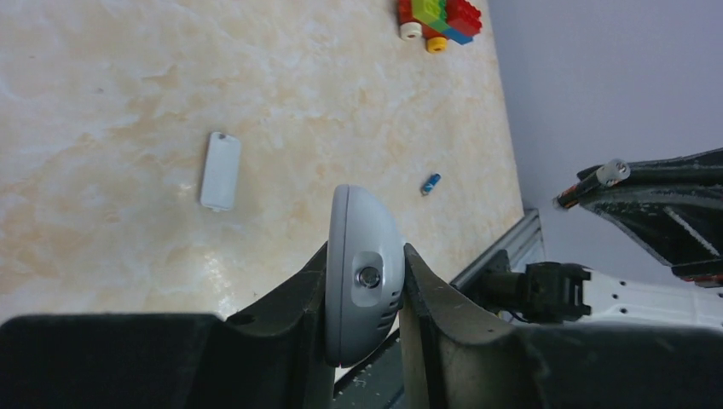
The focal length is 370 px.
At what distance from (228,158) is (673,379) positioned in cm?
30.6

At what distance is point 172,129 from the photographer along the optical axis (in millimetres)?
270

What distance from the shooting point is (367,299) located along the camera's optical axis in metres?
0.087

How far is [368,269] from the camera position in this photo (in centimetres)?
8.8

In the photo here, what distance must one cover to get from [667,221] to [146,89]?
0.331 metres

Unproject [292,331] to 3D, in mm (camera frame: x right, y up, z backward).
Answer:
(-13, -22, -63)

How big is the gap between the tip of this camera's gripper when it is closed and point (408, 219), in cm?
33.4

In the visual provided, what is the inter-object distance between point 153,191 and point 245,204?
72 millimetres

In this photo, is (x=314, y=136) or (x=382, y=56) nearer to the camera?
(x=314, y=136)

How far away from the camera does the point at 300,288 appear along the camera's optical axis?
95mm

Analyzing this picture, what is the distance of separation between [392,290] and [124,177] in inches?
9.20

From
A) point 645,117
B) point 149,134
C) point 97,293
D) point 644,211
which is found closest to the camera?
point 644,211

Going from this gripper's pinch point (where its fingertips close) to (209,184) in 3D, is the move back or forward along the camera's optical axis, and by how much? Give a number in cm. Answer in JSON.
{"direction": "forward", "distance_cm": 13.6}

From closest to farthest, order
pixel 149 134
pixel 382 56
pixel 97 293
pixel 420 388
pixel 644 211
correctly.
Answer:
pixel 420 388, pixel 644 211, pixel 97 293, pixel 149 134, pixel 382 56

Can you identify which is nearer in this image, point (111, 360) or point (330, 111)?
point (111, 360)

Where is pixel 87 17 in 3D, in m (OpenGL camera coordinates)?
(-0.181, 0.121, -0.235)

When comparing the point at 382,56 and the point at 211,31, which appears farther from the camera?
the point at 382,56

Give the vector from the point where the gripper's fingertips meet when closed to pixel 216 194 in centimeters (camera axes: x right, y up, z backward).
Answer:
(-11.9, 2.7, -14.0)

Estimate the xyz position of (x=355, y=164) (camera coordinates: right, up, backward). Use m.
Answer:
(-0.014, 0.045, -0.410)

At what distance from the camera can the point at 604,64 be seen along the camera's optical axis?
2.193 ft

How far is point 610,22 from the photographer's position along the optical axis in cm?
64.5

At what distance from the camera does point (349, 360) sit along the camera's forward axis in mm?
93

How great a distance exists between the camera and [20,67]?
0.210 metres

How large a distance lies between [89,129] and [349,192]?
8.94 inches

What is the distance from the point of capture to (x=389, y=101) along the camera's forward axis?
46.2cm

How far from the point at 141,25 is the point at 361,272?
273mm

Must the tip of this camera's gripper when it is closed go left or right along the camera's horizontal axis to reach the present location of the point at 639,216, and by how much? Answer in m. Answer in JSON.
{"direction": "right", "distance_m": 0.137}
